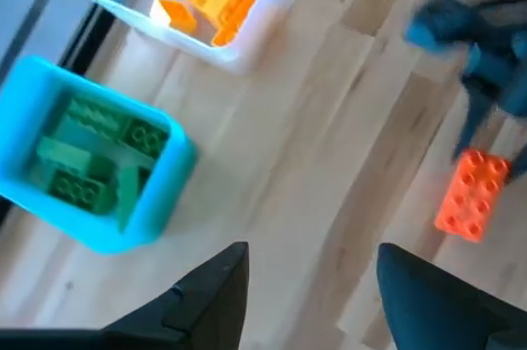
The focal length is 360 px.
**What forward distance along the tool axis separates the fingertips from the orange-red studded block near (482,168)? In centimetres, please. No need to be exact. Use a full sentence.**
The gripper's remaining advance to be level with the orange-red studded block near (482,168) is 17cm.

**how far sideways is the orange-red studded block near (482,168) from the tool tip
In centimetres, please. No need to be exact. Use a full sentence.**
Compared with the fingertips, the orange-red studded block near (482,168) sits off to the side by 14cm to the right.

**Should the TCP slide left or right to align with the green block near (84,163)? Use a full sentence.**
The green block near (84,163) is positioned to the gripper's left.

**If the gripper moves 10cm in the direction it points, is it still short of the green block near (84,163), or not?**
Yes.

